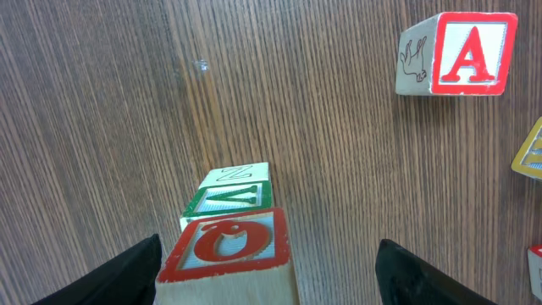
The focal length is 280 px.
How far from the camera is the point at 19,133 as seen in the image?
142 mm

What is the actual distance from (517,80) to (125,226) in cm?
22.0

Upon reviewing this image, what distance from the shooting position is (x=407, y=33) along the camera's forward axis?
12.5 cm

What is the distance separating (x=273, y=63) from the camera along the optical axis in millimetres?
135

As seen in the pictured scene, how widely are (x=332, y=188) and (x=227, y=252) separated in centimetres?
9.4

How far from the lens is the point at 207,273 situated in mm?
60

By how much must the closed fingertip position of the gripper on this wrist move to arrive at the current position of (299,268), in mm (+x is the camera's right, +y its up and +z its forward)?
(18, -33, 65)

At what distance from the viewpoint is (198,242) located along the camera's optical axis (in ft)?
0.240

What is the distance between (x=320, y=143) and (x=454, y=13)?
76mm

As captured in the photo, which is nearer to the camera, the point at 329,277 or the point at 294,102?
the point at 294,102

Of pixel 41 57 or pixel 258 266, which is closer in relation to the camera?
pixel 258 266

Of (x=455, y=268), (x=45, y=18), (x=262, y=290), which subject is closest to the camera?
(x=262, y=290)

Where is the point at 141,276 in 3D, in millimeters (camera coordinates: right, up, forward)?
(-38, -37, 82)

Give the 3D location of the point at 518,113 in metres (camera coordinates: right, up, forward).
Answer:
(0.129, 0.019, 0.140)

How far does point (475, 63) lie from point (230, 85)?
104 millimetres

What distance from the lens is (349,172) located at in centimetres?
14.7

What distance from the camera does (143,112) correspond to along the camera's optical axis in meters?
0.140

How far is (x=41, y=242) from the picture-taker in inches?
6.16

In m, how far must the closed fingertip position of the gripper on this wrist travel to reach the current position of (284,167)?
0.059

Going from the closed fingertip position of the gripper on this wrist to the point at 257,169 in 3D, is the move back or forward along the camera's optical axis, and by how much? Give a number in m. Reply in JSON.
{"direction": "forward", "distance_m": 0.039}

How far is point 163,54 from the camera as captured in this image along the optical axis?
0.134 metres

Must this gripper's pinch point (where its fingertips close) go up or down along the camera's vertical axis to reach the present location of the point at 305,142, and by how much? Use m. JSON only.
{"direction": "up", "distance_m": 0.039}

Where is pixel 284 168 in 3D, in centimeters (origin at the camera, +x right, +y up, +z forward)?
(0.9, -0.9, 14.7)

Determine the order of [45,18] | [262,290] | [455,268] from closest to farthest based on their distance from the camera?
[262,290], [45,18], [455,268]

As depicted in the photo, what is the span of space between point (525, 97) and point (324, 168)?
0.353 feet

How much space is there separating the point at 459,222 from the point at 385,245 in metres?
0.096

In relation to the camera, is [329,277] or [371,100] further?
[329,277]
